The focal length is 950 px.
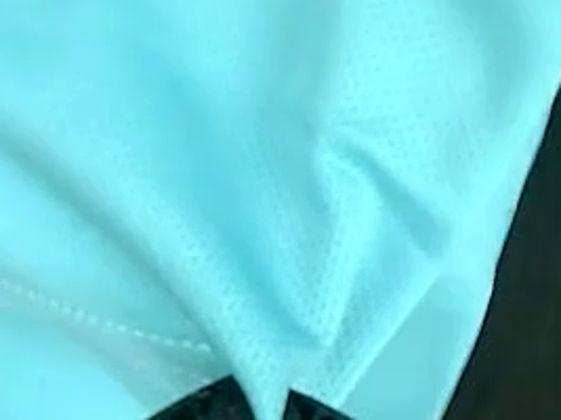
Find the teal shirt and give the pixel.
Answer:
[160,124]

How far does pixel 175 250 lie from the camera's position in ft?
0.476

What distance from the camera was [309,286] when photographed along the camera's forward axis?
143 mm

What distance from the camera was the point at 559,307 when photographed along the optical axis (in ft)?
0.688

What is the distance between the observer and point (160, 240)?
0.478 feet
